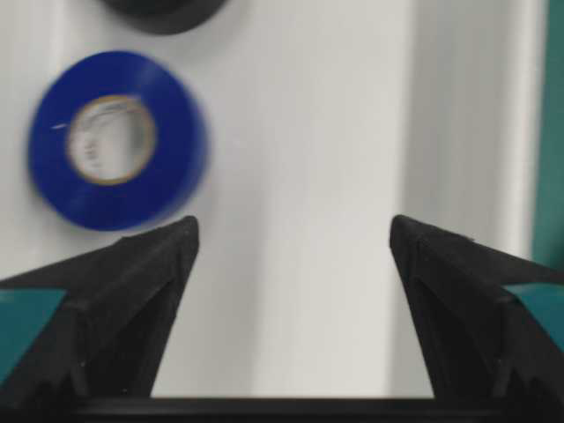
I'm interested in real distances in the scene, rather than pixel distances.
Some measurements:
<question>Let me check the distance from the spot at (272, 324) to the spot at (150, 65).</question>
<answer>Approx. 11.8 centimeters</answer>
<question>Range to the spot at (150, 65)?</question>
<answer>Approx. 22.8 centimeters</answer>
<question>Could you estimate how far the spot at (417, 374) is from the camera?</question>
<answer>Approx. 22.5 centimeters</answer>
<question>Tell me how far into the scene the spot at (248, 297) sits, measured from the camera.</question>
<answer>Approx. 23.6 centimeters</answer>
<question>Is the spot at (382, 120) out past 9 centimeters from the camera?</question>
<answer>Yes</answer>
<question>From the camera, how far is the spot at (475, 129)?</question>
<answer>Approx. 20.4 centimeters</answer>
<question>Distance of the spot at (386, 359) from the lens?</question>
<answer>Approx. 22.7 centimeters</answer>
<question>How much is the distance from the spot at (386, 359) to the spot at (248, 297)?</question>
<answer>Approx. 6.2 centimeters</answer>
